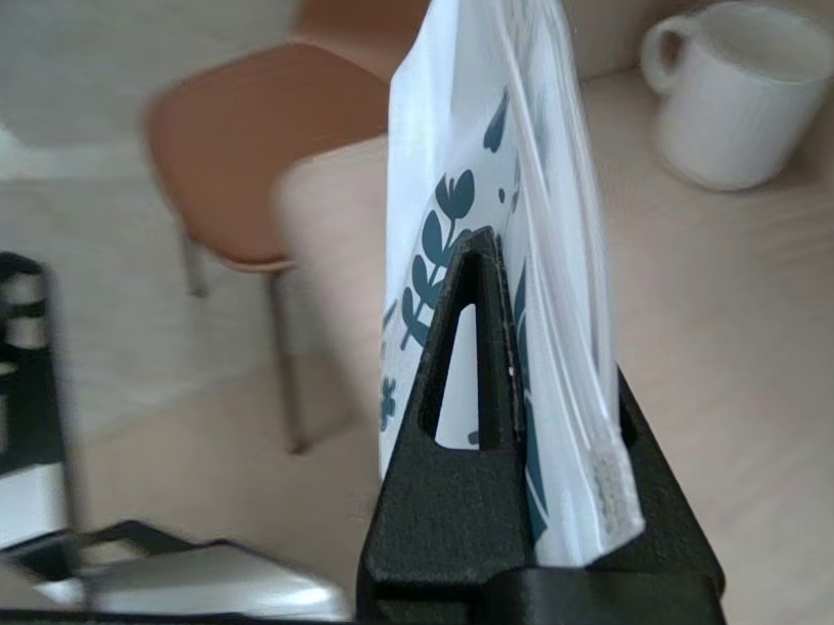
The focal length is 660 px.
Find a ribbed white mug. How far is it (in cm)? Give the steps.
Pixel: (735, 95)
Opposite edges: (730, 2), (768, 180)
Size in the image = sqrt((768 - 730)^2 + (180 - 2)^2) = 182 px
True size: about 12.0 cm
Distance from the camera = focal length * true size / size in the image = 660 * 12.0 / 182 = 43.5 cm
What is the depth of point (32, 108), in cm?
168.9
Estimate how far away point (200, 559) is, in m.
0.676
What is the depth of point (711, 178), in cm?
43.4
